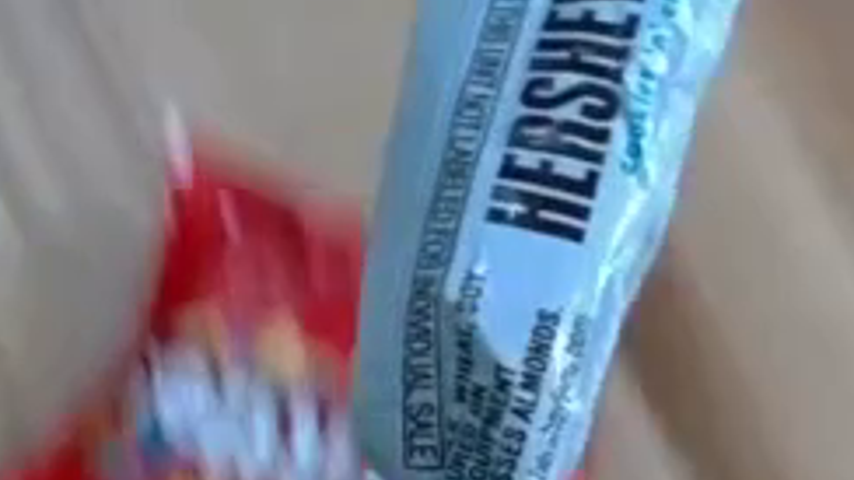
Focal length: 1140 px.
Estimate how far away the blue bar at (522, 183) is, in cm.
10.2
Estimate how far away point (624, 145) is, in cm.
9.8
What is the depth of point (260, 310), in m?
0.17
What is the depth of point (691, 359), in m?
0.18
